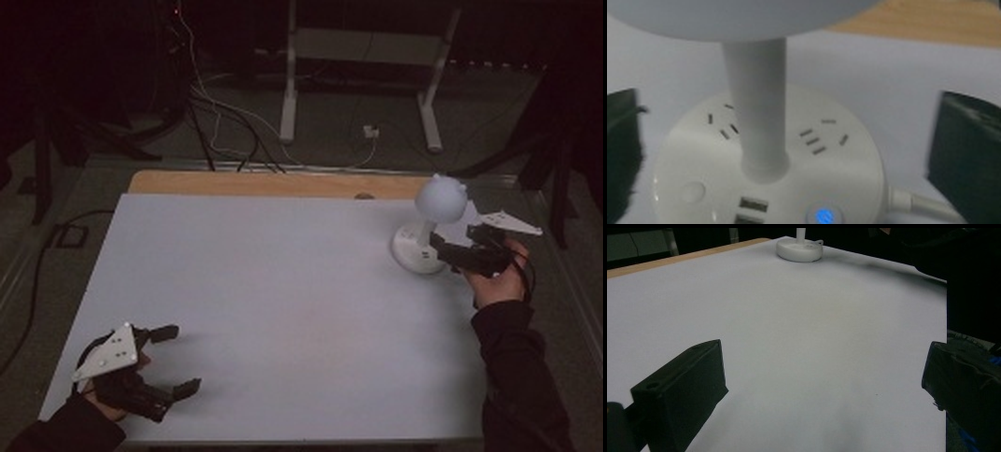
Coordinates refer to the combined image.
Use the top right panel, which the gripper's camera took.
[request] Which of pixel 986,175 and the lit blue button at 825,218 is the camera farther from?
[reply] The lit blue button at 825,218 is farther.
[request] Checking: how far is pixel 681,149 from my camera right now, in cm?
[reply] Looks like 19.1 cm.
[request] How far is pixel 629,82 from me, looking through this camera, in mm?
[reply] It's 261 mm away.
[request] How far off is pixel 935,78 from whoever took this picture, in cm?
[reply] The depth is 27.5 cm.
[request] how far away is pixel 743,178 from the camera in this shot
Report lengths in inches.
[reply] The depth is 7.2 in.
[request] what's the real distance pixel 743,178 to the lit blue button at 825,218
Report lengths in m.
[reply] approx 0.043 m
